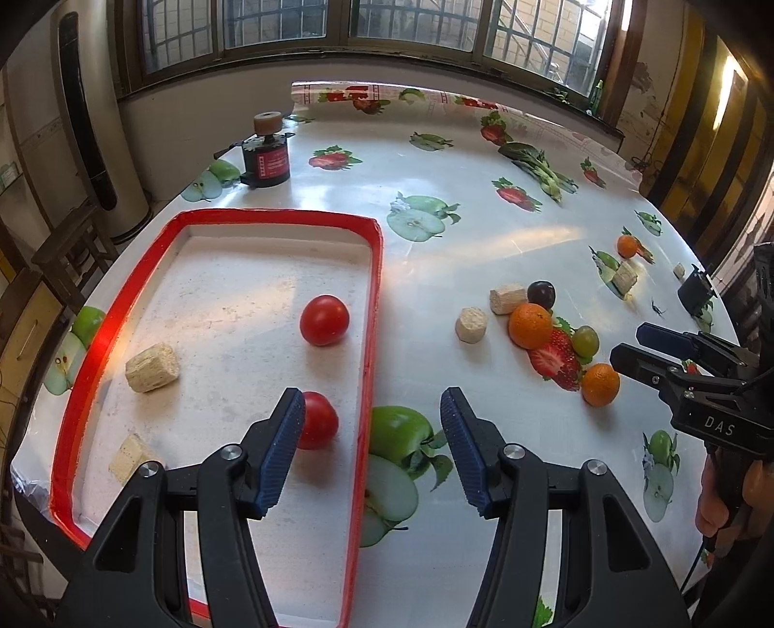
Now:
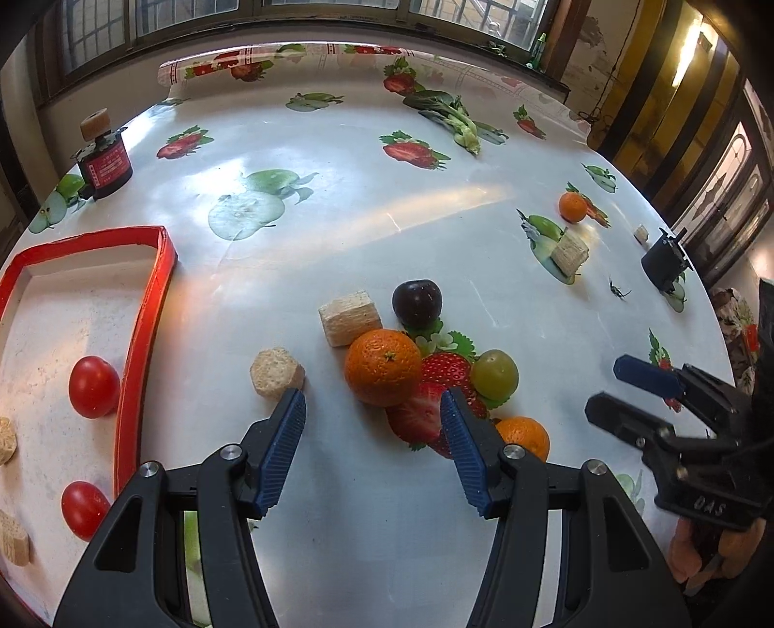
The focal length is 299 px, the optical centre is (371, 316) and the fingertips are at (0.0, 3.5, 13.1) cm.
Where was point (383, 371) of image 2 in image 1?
[538, 323]
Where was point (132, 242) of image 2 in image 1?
[337, 226]
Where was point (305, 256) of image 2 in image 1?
[467, 259]
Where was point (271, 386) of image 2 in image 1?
[475, 327]
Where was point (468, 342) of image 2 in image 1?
[567, 324]
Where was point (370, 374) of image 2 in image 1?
[531, 324]
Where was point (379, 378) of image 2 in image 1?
[536, 326]
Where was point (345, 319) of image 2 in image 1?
[510, 295]
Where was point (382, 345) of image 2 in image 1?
[535, 310]
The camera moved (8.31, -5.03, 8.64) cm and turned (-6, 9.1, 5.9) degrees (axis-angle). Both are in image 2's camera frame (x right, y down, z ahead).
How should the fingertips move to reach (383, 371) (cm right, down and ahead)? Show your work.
Same point in image 1: (538, 323)
Lens distortion: too large to triangulate
Depth: about 12.4 cm
Right of the camera = (x - centre x) * depth / focal length = (383 - 371) * 12.4 / 299 = 0.5 cm
Down from the camera = (y - centre y) * depth / focal length = (371 - 316) * 12.4 / 299 = 2.3 cm
Offset = (right, down, depth) - fingertips = (0.5, 2.3, 12.4) - (0.0, 3.5, 13.1) = (0.5, -1.2, -0.7) cm
Between the fingers? maybe
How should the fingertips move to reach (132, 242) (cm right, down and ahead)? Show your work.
Same point in image 1: (337, 226)
Lens distortion: too large to triangulate
Depth: about 14.9 cm
Right of the camera: about -16.1 cm
Down from the camera: about -5.0 cm
Offset = (right, down, depth) - fingertips = (-16.1, -5.0, 14.9) - (0.0, 3.5, 13.1) = (-16.1, -8.5, 1.8) cm
Between the fingers? no
